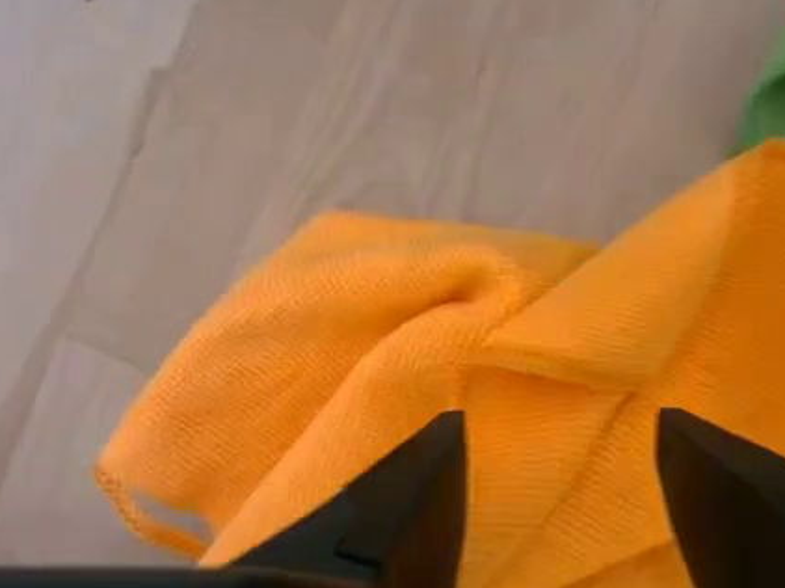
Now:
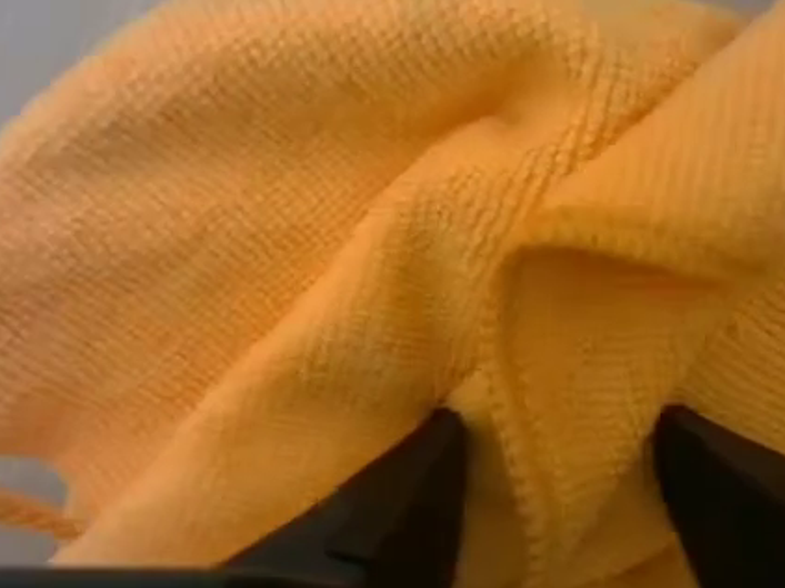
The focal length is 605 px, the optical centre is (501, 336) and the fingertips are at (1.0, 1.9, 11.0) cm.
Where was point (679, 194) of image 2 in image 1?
[566, 337]
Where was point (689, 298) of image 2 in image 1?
[584, 401]
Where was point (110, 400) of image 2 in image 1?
[236, 476]
